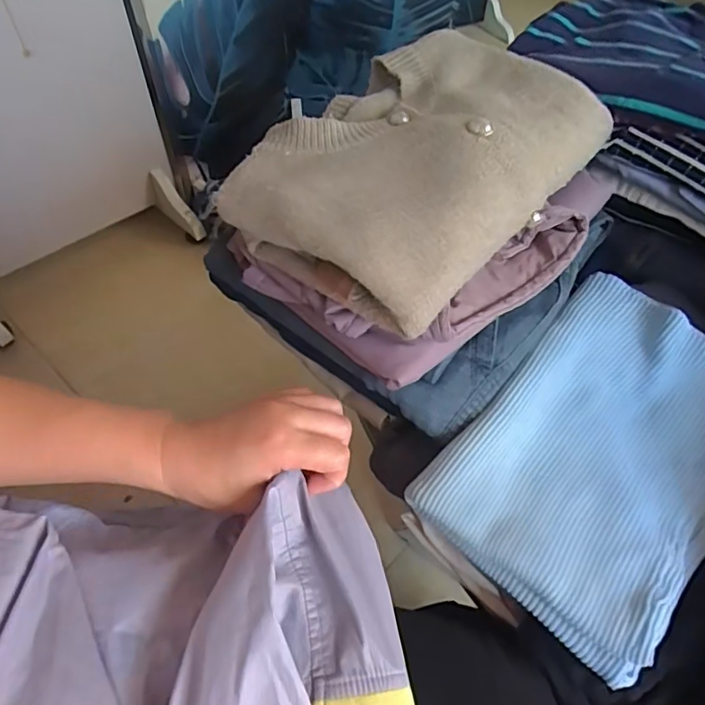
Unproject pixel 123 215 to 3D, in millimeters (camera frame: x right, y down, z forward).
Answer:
(-515, -311, 1258)

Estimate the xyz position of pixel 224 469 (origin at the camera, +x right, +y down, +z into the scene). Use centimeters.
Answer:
(-7.6, 6.9, 33.9)

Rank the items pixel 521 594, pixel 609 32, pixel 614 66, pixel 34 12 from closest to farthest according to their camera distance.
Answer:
pixel 521 594 < pixel 614 66 < pixel 609 32 < pixel 34 12

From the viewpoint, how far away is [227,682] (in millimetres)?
290

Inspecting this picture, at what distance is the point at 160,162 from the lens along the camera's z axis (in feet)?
3.922

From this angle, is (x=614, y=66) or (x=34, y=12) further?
(x=34, y=12)

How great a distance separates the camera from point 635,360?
1.465 feet

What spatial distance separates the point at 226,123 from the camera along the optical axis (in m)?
1.205

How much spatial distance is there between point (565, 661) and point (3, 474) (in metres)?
0.354

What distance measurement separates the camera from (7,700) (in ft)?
0.959

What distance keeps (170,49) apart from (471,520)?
3.362 feet

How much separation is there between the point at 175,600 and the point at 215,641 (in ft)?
0.165

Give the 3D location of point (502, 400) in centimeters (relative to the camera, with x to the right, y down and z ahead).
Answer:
(11.1, 3.5, 41.4)

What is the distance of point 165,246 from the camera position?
1.212 meters

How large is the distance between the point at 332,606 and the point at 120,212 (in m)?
1.158

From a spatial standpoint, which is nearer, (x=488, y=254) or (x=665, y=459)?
(x=488, y=254)

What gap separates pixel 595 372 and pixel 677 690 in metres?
0.213

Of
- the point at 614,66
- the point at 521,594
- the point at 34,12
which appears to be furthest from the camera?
the point at 34,12

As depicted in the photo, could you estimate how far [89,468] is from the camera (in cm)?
35.2

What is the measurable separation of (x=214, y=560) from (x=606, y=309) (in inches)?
13.99

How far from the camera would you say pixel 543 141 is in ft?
1.263

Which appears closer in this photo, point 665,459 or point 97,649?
point 97,649

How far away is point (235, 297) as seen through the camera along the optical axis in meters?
0.521
